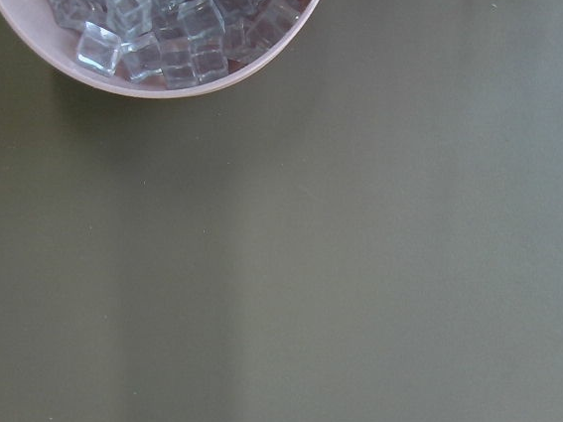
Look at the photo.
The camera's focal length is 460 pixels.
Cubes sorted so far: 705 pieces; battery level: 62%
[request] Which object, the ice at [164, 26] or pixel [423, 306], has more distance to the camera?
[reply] Pixel [423, 306]
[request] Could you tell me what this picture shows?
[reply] A pale pinkish round container holding clear cubes sits at the top left of a plain, dull grey surface that is otherwise mostly empty.
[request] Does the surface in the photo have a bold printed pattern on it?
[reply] No, it's plain, with only a few tiny light specks and soft shading.
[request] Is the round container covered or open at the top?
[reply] Open at the top
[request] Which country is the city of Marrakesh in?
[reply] Morocco
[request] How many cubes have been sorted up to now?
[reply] 705 pieces have been sorted so far.
